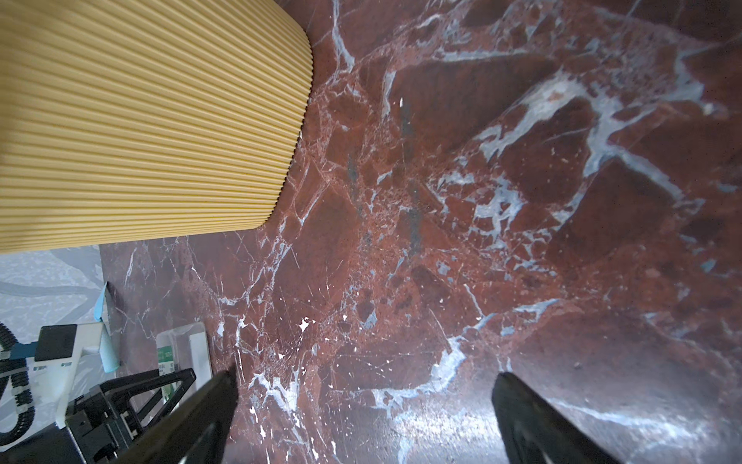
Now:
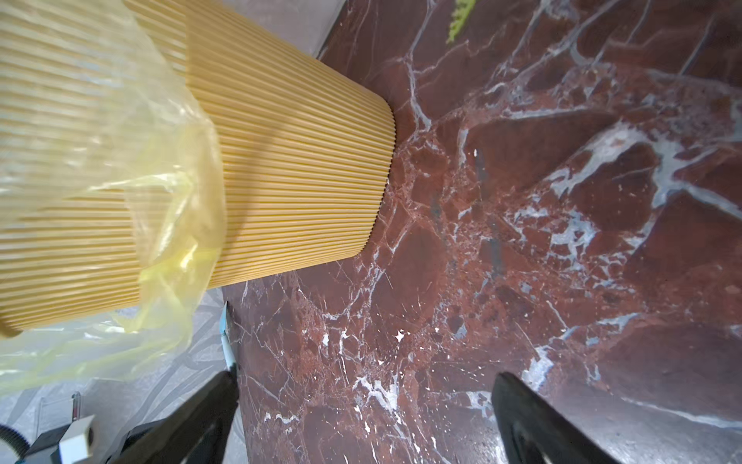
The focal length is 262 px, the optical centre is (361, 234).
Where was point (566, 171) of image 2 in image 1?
[498, 128]
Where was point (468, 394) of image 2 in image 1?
[374, 393]
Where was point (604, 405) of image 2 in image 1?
hidden
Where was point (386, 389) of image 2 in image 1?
[286, 387]
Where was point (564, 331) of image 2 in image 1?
[479, 319]
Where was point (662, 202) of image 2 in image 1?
[594, 170]
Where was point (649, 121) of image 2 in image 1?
[590, 72]
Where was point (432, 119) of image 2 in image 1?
[356, 57]
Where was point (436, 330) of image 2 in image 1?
[344, 317]
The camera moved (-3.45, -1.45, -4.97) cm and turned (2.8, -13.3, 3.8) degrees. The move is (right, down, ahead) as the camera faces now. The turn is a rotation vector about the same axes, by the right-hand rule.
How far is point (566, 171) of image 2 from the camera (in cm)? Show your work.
In image 1: (498, 128)
Lens distortion: small
With the camera's turn undone = (498, 128) rotated by (-2.8, 13.3, -3.8) degrees = (575, 114)
Parallax in y = 114 − 171 = -57 px
Pixels from centre = 114 − 234 = -120 px
Depth = (focal length × move down − pixels from centre × move ahead) ÷ parallax = (262 × (-1.45) − (-120) × (-4.97)) ÷ (-57) = (-379.9 − 596.4) ÷ (-57) = -976.3 ÷ (-57) = 17.1 cm
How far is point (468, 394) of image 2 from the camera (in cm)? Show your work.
In image 1: (374, 393)
Lens distortion: small, but non-square pixels can throw off triangulation
Depth ≈ 23.7 cm
